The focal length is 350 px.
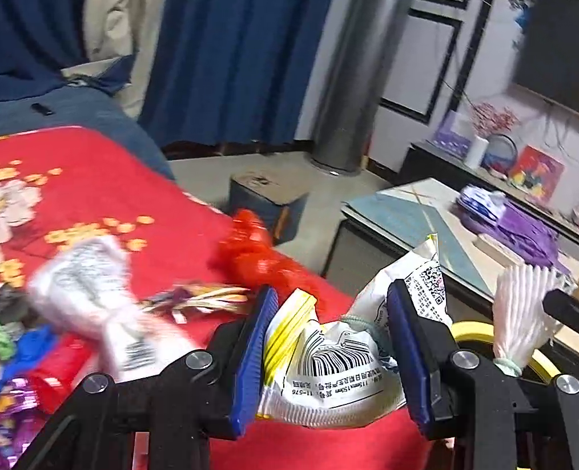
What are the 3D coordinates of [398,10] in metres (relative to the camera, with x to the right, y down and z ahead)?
(0.700, -1.509, 1.931)

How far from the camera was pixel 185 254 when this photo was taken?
1.211ft

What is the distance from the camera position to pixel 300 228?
1687mm

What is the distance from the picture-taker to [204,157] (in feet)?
7.04

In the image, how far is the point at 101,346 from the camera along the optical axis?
0.602 feet

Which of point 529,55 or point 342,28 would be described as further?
point 342,28

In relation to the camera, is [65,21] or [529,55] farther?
[529,55]

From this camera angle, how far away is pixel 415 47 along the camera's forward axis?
2.13 meters

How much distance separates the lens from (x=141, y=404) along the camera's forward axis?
0.220 ft

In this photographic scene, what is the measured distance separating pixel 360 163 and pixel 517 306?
2496 millimetres

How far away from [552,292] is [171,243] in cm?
36.0

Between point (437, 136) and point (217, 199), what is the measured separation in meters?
1.49

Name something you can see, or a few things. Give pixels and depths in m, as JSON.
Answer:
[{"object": "crumpled white-and-yellow foil snack packet", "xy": [328, 361], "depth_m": 0.099}, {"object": "flat striped candy wrapper", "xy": [202, 296], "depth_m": 0.286}, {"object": "blurred white plastic packet", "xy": [99, 294], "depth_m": 0.194}]

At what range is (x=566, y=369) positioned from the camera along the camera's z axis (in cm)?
58.2

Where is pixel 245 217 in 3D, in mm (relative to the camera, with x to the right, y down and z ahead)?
(-42, -17, 338)

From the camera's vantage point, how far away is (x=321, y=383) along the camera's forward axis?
0.10 meters

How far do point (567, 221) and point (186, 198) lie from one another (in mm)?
2016

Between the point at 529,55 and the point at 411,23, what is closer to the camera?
the point at 529,55
